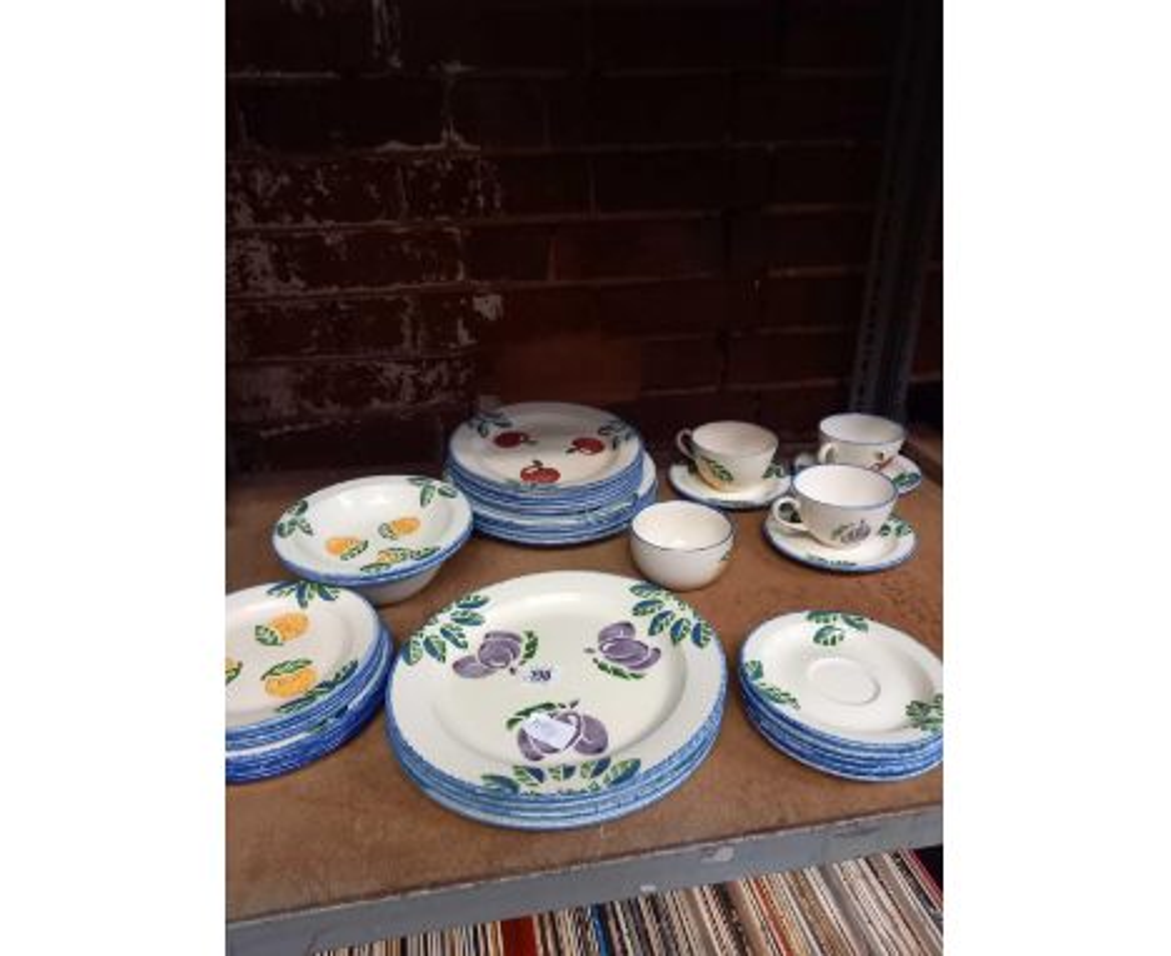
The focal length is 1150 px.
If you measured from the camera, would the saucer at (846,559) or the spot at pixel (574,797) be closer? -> spot at pixel (574,797)
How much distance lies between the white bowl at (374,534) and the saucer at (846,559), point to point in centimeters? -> 46.4
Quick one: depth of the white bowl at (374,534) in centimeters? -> 113.2
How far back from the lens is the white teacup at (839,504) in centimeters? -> 114.0
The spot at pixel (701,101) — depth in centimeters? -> 121.0
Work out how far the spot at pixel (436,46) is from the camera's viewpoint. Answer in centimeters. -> 114.8
